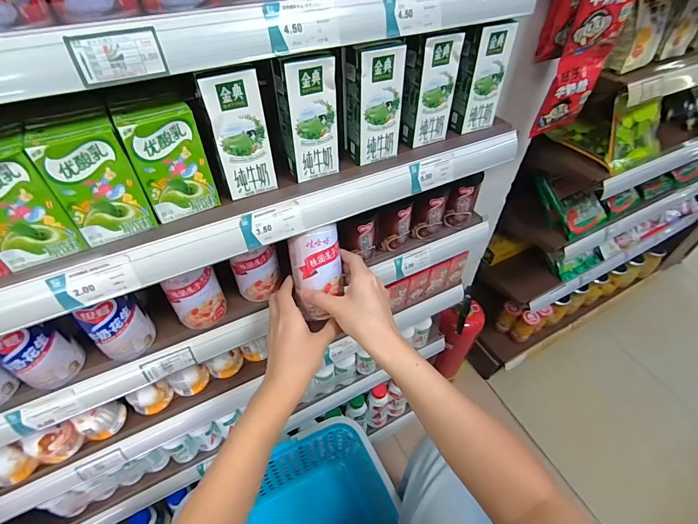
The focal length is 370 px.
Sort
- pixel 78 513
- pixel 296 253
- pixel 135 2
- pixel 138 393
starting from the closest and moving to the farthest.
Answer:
pixel 135 2, pixel 296 253, pixel 138 393, pixel 78 513

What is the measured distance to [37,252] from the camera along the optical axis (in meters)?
0.344

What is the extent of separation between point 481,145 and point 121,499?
906 millimetres

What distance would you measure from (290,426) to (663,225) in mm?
1391

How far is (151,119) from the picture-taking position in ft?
1.089

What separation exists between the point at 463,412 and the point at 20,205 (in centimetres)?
46.2

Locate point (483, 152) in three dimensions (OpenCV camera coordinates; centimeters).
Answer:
(19.2, -15.6, 52.7)

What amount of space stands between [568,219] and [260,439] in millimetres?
886

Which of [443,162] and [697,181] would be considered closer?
[443,162]

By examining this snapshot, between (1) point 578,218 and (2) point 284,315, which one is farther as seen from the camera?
(1) point 578,218

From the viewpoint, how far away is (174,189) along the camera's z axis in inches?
14.88

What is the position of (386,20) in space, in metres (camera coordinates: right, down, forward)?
(0.038, -0.245, 0.376)

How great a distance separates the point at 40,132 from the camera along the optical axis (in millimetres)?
315

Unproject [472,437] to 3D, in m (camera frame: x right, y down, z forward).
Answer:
(0.131, 0.185, 0.391)

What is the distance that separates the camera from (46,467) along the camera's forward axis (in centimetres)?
54.4

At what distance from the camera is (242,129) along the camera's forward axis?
0.377 m

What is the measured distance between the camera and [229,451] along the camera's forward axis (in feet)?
1.179

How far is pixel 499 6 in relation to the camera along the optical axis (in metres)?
0.434

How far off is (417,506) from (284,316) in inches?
17.47

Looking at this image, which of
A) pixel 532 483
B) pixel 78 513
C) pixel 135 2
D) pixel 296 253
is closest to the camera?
pixel 135 2

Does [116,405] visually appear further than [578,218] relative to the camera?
No

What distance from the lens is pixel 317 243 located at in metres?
0.455

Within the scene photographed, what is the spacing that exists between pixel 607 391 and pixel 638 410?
0.404 feet
